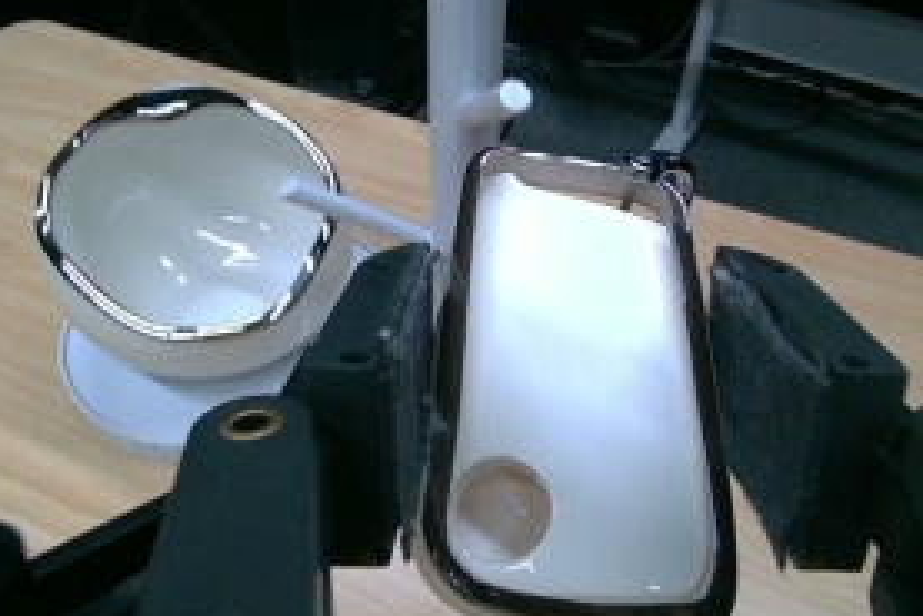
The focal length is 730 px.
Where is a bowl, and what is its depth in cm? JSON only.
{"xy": [198, 268], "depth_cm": 37.1}
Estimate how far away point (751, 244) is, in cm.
46.1
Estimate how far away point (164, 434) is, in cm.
32.3
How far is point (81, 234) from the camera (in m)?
0.32
